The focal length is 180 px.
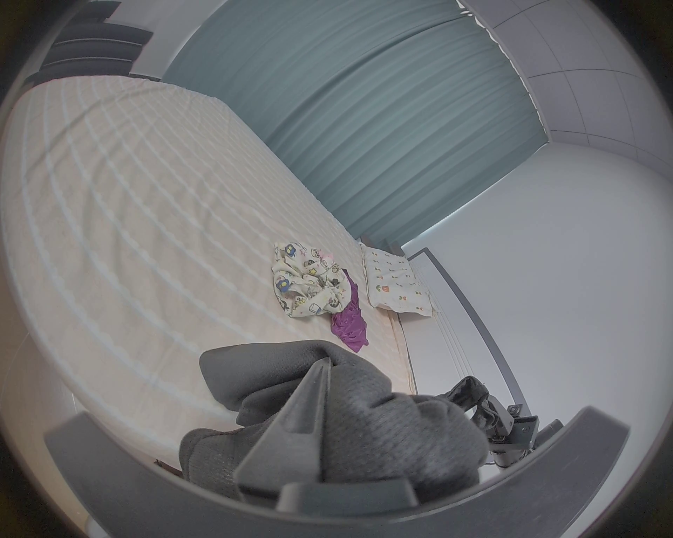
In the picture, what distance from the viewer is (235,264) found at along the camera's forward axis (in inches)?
16.09

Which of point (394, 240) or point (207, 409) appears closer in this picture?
point (207, 409)

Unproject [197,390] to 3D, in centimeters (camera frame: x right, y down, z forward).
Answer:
(-21.1, 18.6, 20.3)

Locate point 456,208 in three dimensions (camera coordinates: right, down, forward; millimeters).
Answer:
(1227, -616, 1597)

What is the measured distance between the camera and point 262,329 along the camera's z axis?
37.4 centimetres

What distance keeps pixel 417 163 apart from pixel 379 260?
98.2cm

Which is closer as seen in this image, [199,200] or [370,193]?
[199,200]

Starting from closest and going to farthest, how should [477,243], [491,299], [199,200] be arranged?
[199,200] → [491,299] → [477,243]

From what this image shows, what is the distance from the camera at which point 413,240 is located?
69.70 inches

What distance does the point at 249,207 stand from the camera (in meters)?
0.574

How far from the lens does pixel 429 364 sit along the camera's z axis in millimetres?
800

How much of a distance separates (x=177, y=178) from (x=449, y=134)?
1.943 m

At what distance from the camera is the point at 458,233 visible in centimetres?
134.5

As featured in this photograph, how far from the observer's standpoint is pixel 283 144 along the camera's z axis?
1.401 meters

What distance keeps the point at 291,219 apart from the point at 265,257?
335mm

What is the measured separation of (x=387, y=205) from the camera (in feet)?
5.453

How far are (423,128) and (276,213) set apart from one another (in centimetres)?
151.7

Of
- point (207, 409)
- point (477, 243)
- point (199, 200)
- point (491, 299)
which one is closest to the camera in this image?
point (207, 409)

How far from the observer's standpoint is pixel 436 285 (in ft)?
3.732

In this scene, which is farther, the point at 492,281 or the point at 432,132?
the point at 432,132

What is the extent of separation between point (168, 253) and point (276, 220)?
0.436m

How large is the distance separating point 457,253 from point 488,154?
115.6cm

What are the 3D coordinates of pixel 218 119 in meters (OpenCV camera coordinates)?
(-0.662, -0.842, 0.731)
